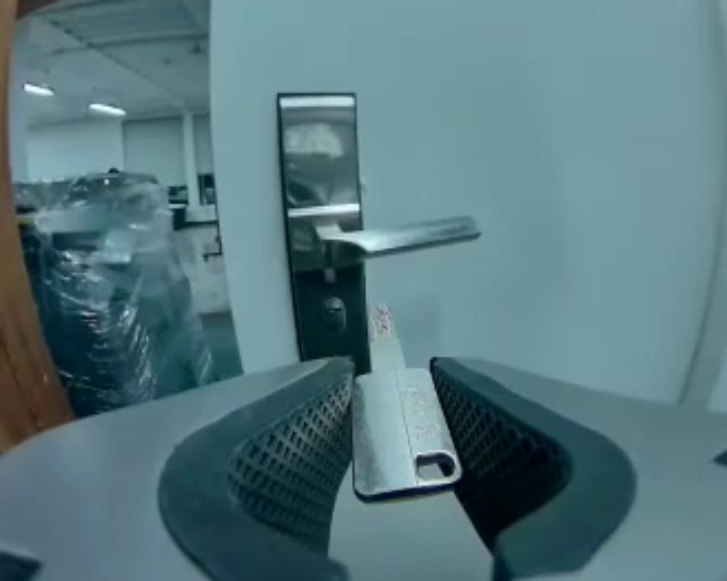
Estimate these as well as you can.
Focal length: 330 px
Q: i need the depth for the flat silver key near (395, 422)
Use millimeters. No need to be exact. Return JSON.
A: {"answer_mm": 105}
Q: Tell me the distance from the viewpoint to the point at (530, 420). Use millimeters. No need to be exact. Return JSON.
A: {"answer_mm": 75}
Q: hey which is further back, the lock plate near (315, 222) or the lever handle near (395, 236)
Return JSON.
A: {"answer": "lock plate"}
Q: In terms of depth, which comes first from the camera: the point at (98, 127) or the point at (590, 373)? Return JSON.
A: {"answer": "point at (590, 373)"}
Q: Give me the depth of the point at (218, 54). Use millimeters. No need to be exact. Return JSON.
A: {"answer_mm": 221}
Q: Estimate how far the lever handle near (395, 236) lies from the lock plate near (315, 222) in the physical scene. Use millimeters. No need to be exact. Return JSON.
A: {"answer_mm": 80}
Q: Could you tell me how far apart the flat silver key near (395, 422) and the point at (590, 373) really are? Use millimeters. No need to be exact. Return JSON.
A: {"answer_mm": 499}
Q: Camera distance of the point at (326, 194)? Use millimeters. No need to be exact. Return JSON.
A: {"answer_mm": 281}
